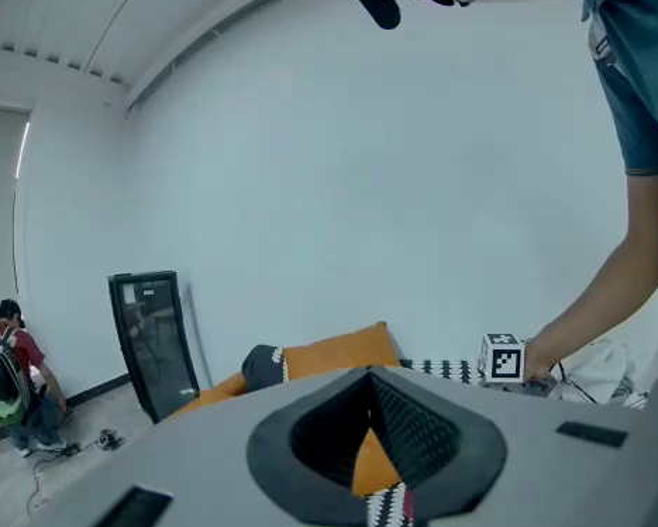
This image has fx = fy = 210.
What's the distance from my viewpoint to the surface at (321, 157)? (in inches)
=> ~29.5 in
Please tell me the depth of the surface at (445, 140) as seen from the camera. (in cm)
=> ~55.0 cm
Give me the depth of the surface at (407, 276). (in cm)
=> ~67.9 cm
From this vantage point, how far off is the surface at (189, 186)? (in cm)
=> ~109.2 cm
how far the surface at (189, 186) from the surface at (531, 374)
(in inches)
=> ~61.0 in
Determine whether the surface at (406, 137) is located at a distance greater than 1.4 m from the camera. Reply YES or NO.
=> NO
